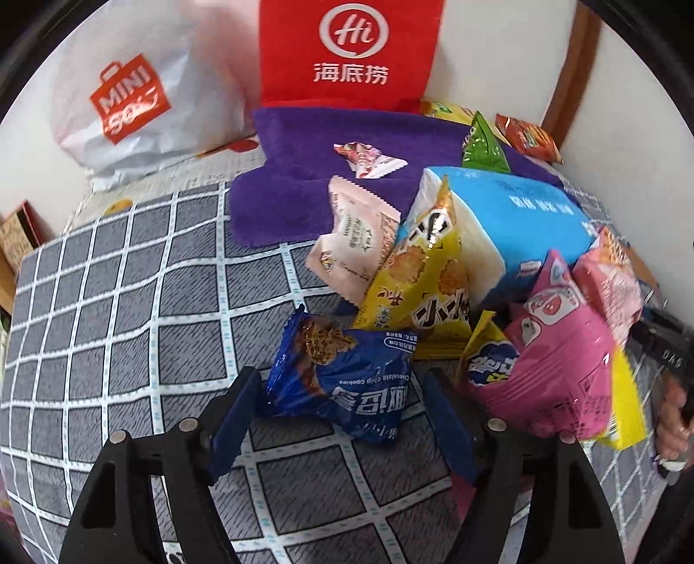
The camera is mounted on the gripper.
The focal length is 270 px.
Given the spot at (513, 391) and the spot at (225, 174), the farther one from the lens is the spot at (225, 174).
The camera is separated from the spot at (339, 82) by 25.3 cm.
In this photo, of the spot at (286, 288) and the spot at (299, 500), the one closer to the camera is the spot at (299, 500).
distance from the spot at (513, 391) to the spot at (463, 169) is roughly 13.3 cm
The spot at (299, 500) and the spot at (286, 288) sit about 10.8 cm from each other.
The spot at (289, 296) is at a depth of 14.4 cm.
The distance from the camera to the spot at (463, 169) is 14.2 cm.
